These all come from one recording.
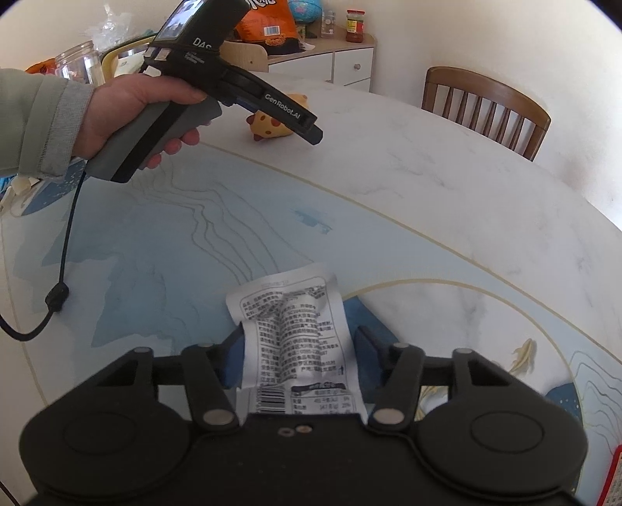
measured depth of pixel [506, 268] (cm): 20
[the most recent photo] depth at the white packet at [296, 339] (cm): 15
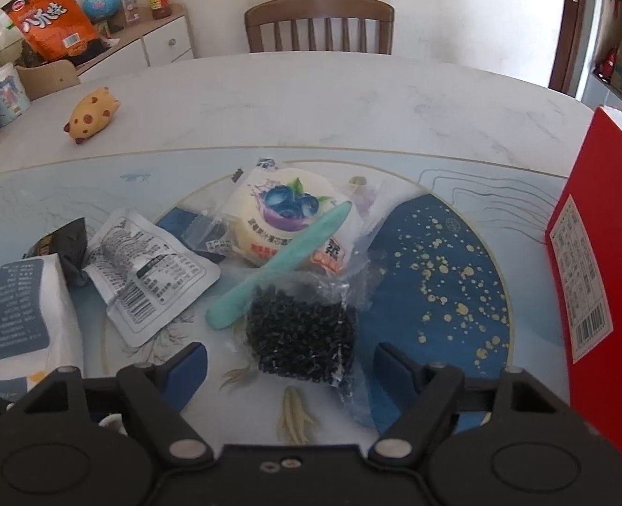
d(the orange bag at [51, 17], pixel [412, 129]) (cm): 77
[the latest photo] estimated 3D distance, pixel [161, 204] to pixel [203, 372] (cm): 17
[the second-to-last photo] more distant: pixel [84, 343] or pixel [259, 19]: pixel [259, 19]
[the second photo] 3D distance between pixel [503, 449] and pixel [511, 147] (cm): 33
